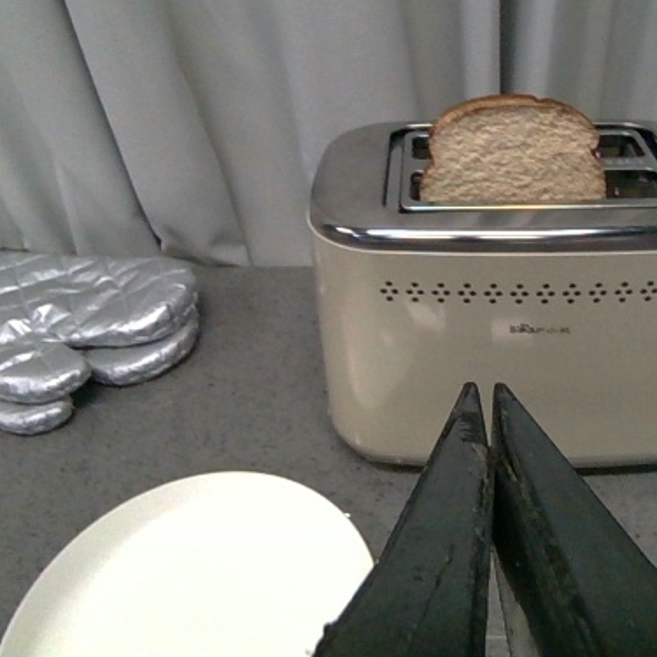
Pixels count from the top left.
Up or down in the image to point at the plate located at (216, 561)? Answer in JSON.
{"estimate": "down"}
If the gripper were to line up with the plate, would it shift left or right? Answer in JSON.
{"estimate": "left"}
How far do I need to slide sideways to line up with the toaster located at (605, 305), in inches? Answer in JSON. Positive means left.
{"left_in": -3.6}
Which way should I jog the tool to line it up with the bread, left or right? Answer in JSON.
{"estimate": "right"}
